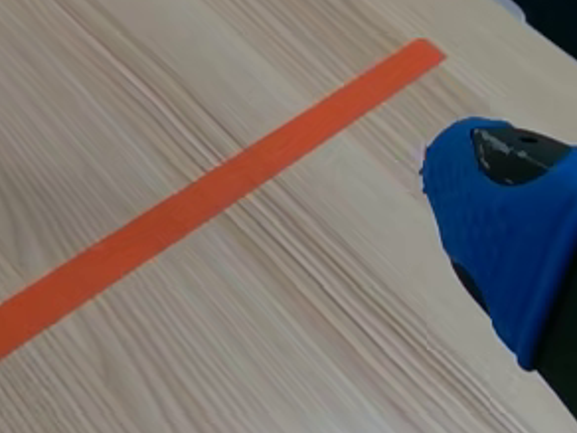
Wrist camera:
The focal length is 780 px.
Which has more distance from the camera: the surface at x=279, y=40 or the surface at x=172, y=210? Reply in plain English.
The surface at x=279, y=40 is the more distant one.
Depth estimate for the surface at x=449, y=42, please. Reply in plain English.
Approximately 444 millimeters.
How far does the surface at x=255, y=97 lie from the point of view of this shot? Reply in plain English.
About 394 millimeters from the camera.
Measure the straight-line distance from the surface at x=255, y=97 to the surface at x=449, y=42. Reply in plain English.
The distance is about 125 millimeters.
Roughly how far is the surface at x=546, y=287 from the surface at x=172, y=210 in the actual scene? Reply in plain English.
approx 264 millimeters
